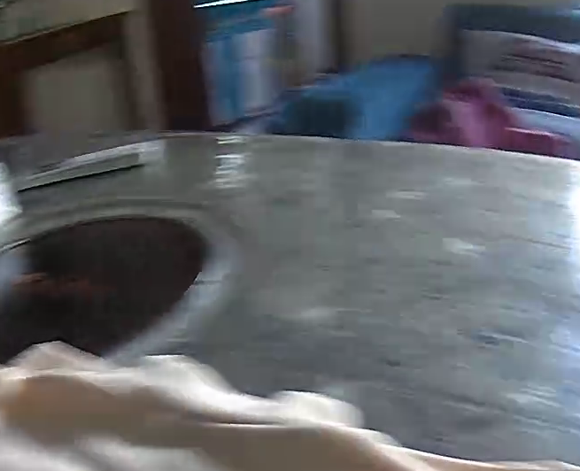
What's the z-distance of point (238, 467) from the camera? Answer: I'd estimate 226mm.
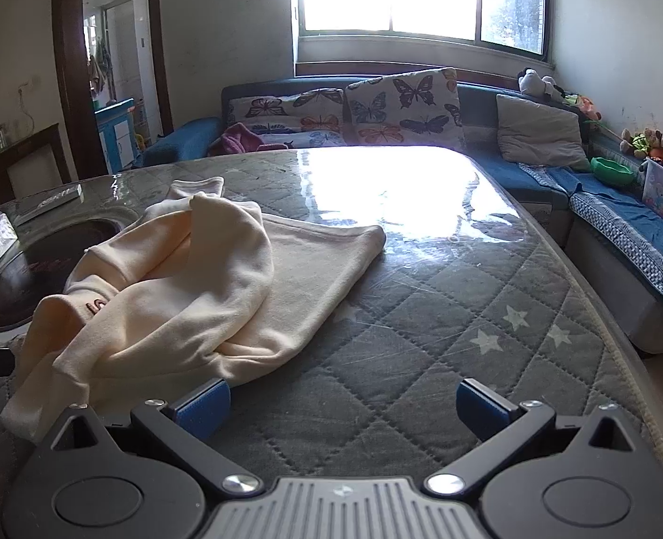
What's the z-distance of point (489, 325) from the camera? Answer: I'd estimate 233mm.
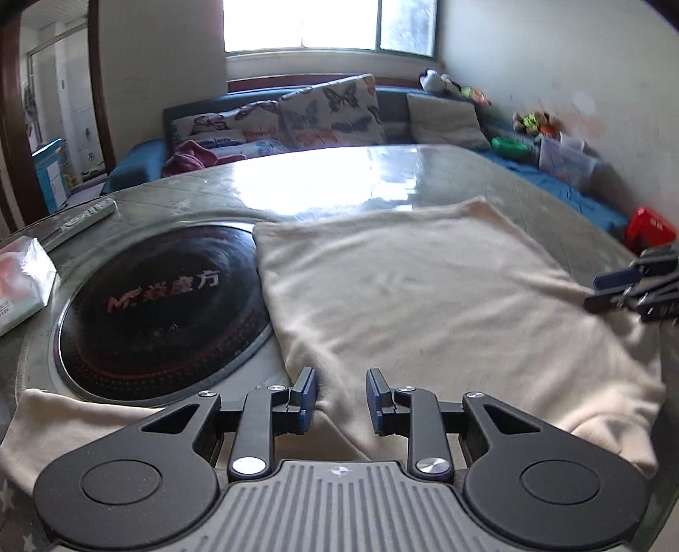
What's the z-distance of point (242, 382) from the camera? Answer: I'd estimate 186mm.
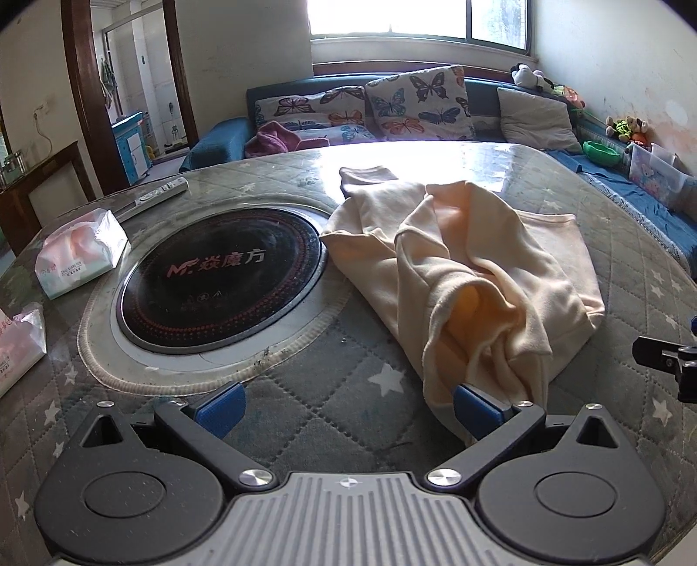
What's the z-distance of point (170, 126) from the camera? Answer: I'd estimate 3243mm.
